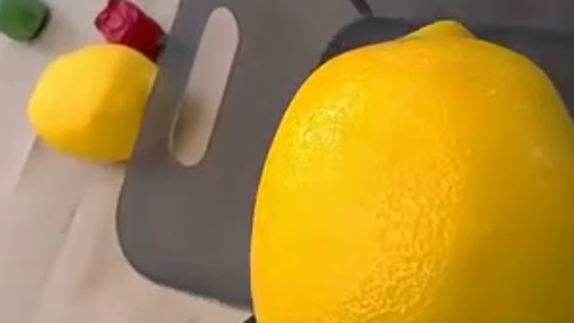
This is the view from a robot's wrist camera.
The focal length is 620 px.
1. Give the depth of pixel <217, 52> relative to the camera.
The camera is 31.4 centimeters from pixel <217, 52>.
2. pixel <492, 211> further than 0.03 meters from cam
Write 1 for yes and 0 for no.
1
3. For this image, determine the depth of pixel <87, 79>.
That's 27.7 centimeters.
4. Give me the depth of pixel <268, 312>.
It's about 7.6 centimeters away.
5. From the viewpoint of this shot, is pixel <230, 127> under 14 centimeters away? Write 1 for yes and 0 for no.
0
